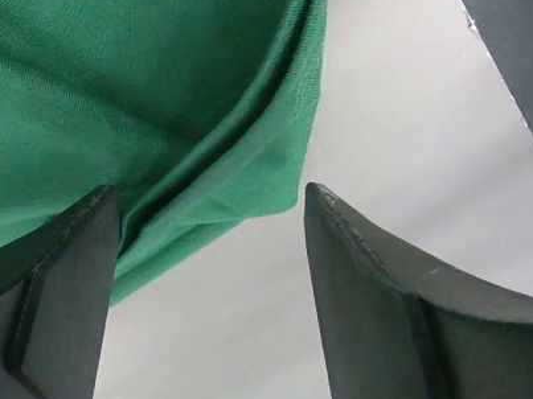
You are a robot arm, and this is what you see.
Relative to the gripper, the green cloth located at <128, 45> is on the left.
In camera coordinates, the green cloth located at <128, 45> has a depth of 140 millimetres.
